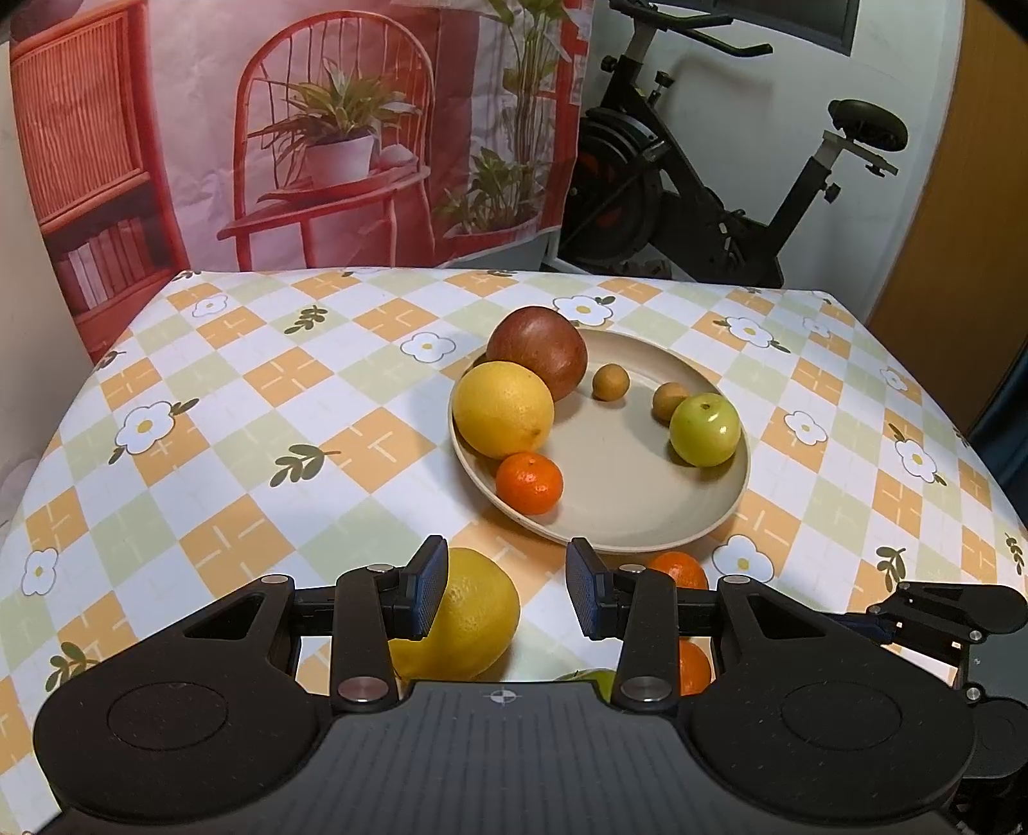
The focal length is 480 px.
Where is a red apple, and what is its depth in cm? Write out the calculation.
Location: (540, 340)
Opposite edges: (500, 323), (584, 373)
Apparent size = sqrt((584 - 500)**2 + (373 - 323)**2) = 98 px
True size ~ 6.3 cm
Distance from the camera = focal length * true size / apparent size = 480 * 6.3 / 98 = 30.9 cm
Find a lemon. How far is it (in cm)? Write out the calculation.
Location: (501, 404)
Opposite edges: (454, 420), (551, 396)
Apparent size = sqrt((551 - 454)**2 + (420 - 396)**2) = 100 px
True size ~ 5.6 cm
Distance from the camera = focal length * true size / apparent size = 480 * 5.6 / 100 = 26.9 cm
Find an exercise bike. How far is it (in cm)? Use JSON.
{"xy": [619, 207], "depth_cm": 125.1}
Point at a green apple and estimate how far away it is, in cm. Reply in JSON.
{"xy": [705, 421], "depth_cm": 27.9}
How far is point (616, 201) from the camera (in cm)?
124.5
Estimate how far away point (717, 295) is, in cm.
49.8
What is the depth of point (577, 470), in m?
0.293
